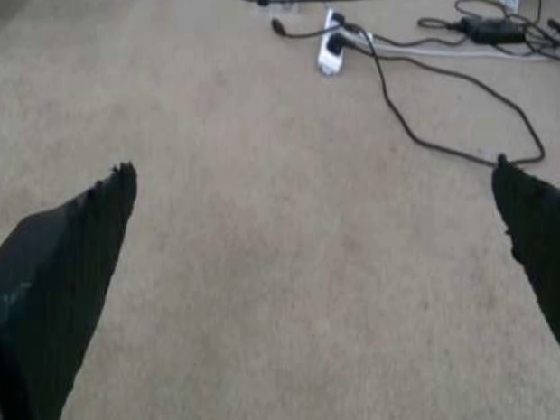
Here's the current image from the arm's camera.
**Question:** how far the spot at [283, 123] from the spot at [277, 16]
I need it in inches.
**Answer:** Measured in 3D, the distance from the spot at [283, 123] to the spot at [277, 16] is 16.7 inches.

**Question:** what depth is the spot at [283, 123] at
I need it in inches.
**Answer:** In this image, the depth of the spot at [283, 123] is roughly 33.6 inches.

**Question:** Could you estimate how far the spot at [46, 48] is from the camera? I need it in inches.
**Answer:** The camera depth at the spot at [46, 48] is 38.4 inches.

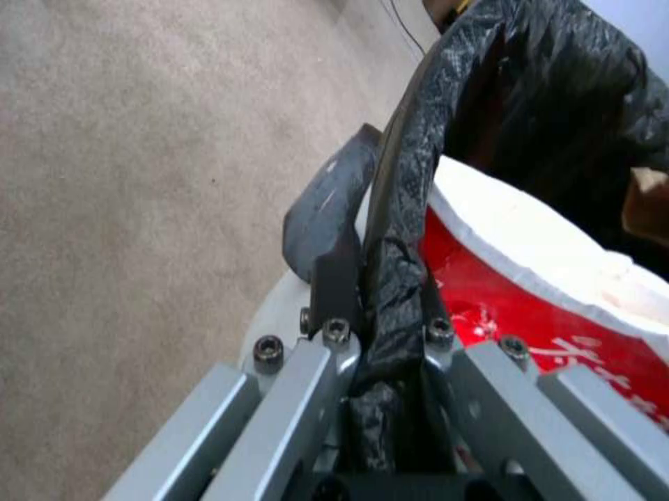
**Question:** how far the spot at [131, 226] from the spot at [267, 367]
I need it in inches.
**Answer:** Measured in 3D, the distance from the spot at [131, 226] to the spot at [267, 367] is 19.9 inches.

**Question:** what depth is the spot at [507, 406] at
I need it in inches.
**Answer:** In this image, the depth of the spot at [507, 406] is roughly 2.5 inches.

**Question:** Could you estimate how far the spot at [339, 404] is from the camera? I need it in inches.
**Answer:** The camera depth at the spot at [339, 404] is 3.3 inches.

